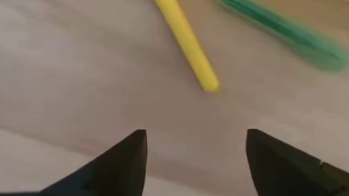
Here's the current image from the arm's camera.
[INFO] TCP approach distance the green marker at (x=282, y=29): 2.2 inches
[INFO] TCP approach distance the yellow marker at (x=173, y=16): 2.0 inches
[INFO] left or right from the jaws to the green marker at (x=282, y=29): right
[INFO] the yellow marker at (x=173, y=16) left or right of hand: left
